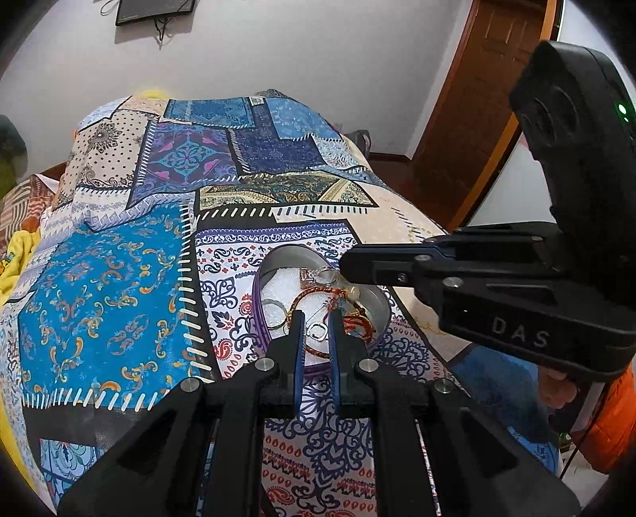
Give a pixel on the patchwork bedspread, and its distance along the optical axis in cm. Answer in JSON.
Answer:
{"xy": [119, 278], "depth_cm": 16.4}

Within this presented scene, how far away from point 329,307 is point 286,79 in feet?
4.754

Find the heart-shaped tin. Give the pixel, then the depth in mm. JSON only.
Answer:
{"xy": [379, 306], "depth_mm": 176}

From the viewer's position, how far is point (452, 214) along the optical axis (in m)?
1.569

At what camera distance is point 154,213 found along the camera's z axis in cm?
26.1

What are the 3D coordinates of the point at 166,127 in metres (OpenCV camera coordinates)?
(-0.338, -0.284, 0.409)

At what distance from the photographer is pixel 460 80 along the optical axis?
4.260 ft

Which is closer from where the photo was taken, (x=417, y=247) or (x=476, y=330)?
(x=476, y=330)

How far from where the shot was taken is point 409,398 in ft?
0.209

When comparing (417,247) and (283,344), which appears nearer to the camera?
(283,344)

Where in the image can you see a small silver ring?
(317, 331)

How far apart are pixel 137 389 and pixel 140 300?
0.078 m

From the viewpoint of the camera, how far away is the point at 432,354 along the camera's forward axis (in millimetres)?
179

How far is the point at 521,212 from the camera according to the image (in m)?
0.801

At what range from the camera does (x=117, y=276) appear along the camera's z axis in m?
0.163

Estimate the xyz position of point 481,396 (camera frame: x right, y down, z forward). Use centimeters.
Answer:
(13.3, 11.5, 14.3)

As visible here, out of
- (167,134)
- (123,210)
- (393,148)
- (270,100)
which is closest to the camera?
(123,210)

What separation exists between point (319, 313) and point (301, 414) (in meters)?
0.070

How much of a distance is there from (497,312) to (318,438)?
0.406 ft

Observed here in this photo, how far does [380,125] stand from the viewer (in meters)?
1.712
